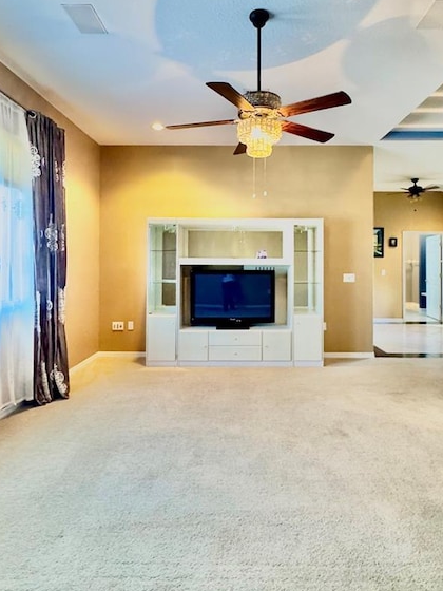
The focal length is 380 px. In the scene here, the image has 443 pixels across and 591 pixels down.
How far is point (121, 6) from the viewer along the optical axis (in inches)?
89.8

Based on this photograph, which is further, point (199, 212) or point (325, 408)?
point (199, 212)

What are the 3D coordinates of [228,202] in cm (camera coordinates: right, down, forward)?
(11, -133, 530)

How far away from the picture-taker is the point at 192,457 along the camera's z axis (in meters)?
2.68

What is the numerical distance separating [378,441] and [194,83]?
3.32 metres

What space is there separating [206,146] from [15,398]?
12.4ft

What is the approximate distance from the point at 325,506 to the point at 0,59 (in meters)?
3.96

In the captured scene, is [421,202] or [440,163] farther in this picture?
[421,202]

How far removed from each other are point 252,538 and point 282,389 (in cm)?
222

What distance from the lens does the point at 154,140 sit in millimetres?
5038

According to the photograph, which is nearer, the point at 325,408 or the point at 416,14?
the point at 416,14

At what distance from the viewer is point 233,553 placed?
1.81m

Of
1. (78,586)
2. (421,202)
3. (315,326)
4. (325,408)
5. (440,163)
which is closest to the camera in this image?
(78,586)

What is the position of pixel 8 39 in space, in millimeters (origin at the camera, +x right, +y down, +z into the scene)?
(-1550, -1883, 2739)

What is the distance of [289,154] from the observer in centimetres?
518

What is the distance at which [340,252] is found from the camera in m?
5.29

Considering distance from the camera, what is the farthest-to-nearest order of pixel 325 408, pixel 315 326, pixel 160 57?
pixel 315 326 → pixel 325 408 → pixel 160 57

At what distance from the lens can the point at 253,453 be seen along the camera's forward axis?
8.87ft

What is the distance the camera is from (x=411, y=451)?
267cm

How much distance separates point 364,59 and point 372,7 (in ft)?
2.19

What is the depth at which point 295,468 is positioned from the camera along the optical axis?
251 cm

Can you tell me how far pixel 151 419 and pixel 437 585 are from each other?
2267 millimetres

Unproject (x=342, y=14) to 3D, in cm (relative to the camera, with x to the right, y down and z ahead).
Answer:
(78, -181, 227)
